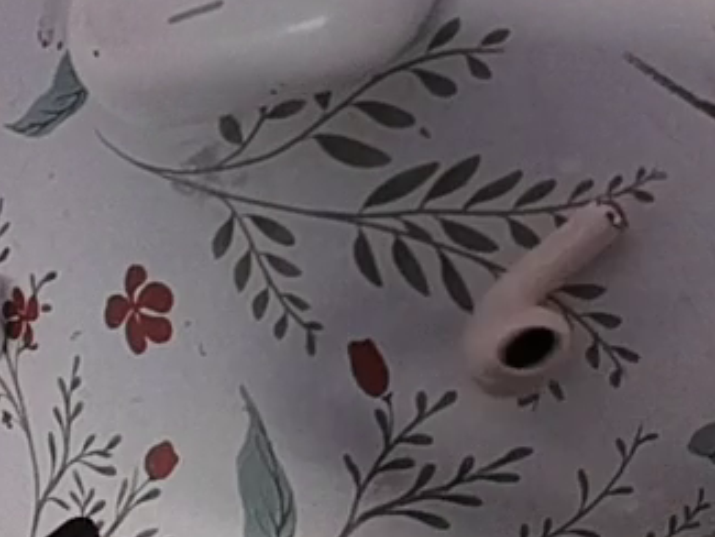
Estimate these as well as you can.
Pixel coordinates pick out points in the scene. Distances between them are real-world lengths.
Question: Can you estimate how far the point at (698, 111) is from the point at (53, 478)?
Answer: 14.5cm.

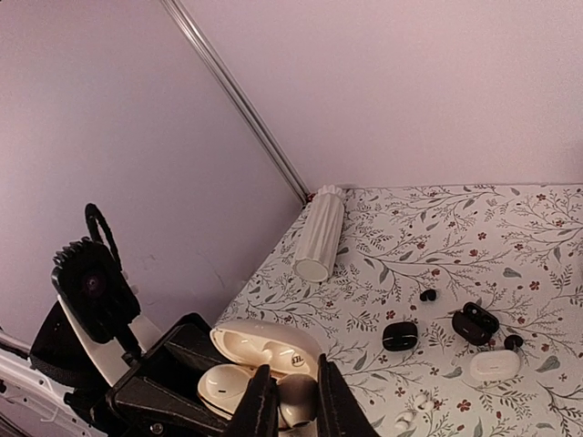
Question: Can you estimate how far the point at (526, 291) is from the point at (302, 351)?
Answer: 42.2cm.

